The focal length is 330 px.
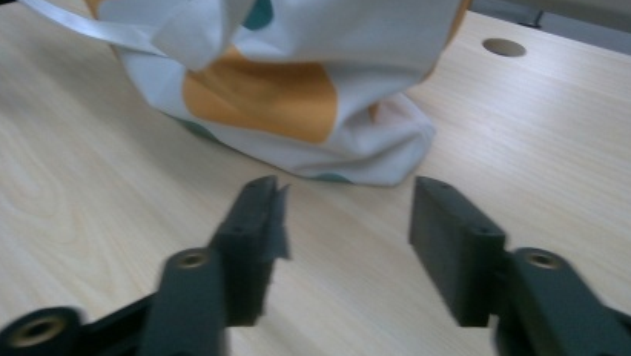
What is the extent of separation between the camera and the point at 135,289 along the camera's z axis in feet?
0.610

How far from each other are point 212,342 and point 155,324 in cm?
1.1

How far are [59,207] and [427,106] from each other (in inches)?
11.73

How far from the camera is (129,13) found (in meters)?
0.245

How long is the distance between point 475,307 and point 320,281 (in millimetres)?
123

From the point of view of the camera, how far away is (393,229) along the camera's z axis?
0.699 feet

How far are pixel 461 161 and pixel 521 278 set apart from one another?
20.7cm

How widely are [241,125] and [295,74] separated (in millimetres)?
44

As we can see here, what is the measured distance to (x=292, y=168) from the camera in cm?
23.4

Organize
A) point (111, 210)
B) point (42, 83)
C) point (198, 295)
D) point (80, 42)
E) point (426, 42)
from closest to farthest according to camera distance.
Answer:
point (198, 295) → point (426, 42) → point (111, 210) → point (42, 83) → point (80, 42)

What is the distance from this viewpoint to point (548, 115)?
0.961 feet

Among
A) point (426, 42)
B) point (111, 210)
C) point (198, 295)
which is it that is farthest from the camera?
point (111, 210)

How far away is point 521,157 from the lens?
10.13 inches

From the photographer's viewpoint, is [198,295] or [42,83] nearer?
[198,295]

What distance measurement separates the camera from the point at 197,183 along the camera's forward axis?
0.240m

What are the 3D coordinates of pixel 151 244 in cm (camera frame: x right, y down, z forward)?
(-10.2, 4.1, 20.6)

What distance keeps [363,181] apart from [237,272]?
0.173m

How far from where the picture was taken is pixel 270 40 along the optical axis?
0.174 m

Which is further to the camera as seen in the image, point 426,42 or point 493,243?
point 426,42

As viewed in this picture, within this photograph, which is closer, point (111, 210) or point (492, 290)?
point (492, 290)

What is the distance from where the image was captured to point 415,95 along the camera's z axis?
12.30 inches

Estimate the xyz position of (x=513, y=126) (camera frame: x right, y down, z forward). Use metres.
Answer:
(0.169, -0.044, 0.283)

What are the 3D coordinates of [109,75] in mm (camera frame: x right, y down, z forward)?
(-210, -104, 337)
